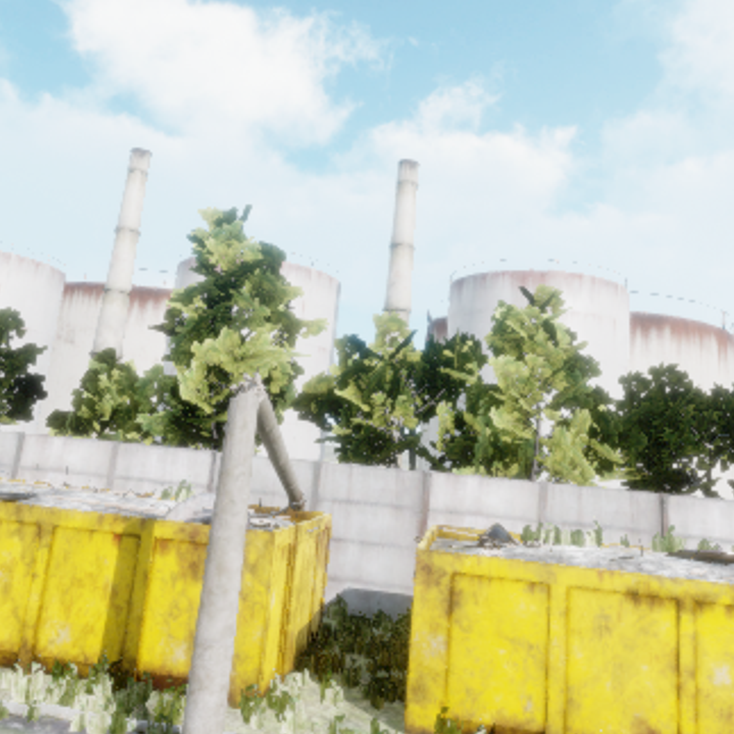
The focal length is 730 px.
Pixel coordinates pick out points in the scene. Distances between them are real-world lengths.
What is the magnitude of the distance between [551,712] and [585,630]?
125cm

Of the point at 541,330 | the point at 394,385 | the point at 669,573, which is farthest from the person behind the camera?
the point at 394,385

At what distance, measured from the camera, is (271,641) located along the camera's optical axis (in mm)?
12837

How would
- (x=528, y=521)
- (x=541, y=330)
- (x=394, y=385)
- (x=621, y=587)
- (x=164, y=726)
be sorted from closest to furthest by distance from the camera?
(x=164, y=726), (x=621, y=587), (x=528, y=521), (x=541, y=330), (x=394, y=385)

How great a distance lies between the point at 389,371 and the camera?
2641 cm

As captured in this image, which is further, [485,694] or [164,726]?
[485,694]

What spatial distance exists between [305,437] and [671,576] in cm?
4250

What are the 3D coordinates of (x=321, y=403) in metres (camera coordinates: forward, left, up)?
(23.18, 1.42, -1.04)

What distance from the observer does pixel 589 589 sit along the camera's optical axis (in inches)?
456

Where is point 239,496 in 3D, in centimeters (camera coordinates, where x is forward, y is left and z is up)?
(972, 165, -163)

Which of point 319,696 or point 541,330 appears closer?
point 319,696

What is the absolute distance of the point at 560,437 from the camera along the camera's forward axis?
67.0 ft

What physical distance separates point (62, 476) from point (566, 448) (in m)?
13.9

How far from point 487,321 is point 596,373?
2908cm

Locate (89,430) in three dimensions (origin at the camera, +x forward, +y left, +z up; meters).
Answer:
(31.39, 11.79, -2.57)

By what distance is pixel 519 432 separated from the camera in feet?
67.8

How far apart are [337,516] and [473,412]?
5553 millimetres

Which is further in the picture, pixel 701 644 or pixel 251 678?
pixel 251 678

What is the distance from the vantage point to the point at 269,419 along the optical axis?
420 inches

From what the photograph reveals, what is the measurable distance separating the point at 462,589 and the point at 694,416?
15222mm

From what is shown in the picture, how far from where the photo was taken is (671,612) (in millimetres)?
11380

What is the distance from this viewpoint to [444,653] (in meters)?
11.7

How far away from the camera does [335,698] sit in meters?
12.7
